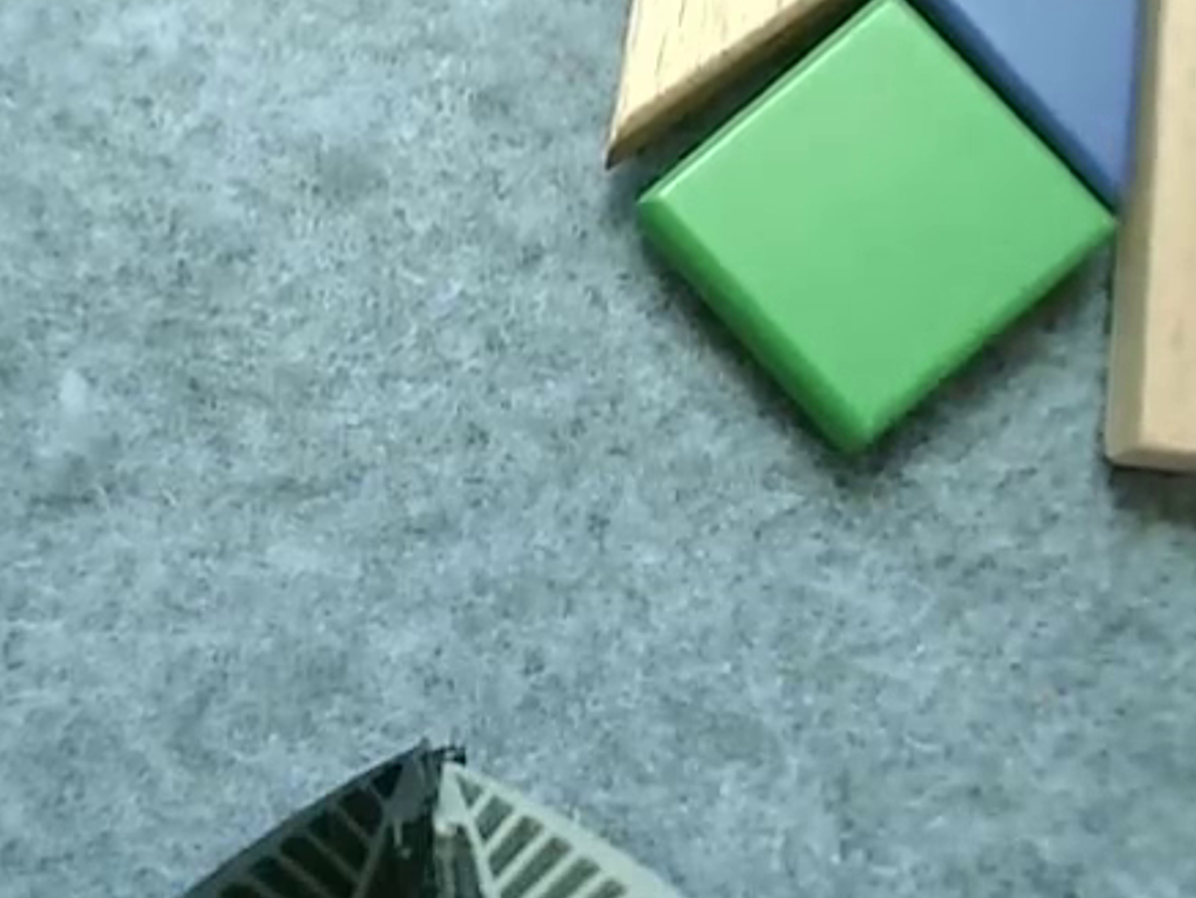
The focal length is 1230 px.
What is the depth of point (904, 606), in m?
0.13
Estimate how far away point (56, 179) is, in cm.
14.1
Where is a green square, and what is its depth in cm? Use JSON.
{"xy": [868, 225], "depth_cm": 12.7}
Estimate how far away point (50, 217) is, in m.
0.14
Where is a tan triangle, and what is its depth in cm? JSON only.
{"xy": [715, 1], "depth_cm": 13.0}
